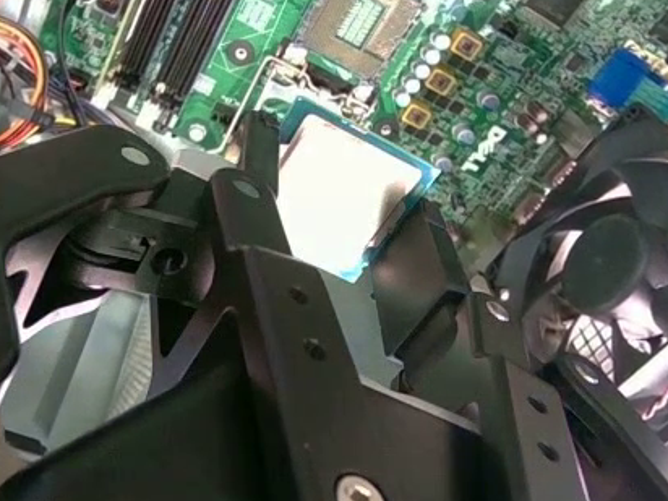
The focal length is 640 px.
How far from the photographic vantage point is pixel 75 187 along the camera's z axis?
0.296 feet

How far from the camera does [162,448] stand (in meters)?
0.065

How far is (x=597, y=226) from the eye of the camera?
0.234 metres

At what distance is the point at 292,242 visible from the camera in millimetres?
156

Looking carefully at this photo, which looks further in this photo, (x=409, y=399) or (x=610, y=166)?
(x=610, y=166)

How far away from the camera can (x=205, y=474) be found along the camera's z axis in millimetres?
66

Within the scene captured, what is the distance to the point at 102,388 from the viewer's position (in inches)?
11.50

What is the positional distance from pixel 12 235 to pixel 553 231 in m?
0.227

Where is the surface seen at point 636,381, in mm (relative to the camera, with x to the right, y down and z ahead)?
(88, 38, 194)

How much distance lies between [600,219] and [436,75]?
0.095 metres

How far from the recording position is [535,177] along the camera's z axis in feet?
1.047

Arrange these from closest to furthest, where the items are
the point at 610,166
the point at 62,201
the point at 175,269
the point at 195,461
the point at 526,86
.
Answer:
the point at 195,461, the point at 62,201, the point at 175,269, the point at 610,166, the point at 526,86

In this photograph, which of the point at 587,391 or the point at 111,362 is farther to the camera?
the point at 111,362

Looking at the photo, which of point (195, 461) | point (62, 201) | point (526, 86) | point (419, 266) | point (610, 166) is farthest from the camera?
point (526, 86)

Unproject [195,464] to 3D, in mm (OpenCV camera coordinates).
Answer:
(-14, 22, 66)

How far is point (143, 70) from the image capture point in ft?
0.893

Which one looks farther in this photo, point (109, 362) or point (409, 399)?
point (109, 362)

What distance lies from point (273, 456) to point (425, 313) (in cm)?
6.9

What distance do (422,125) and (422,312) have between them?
7.09 inches

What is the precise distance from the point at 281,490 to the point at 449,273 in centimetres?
7.7

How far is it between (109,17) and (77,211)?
0.204m

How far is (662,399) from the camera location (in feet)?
0.602

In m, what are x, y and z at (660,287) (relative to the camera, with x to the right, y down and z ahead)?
(0.102, 0.012, 0.208)
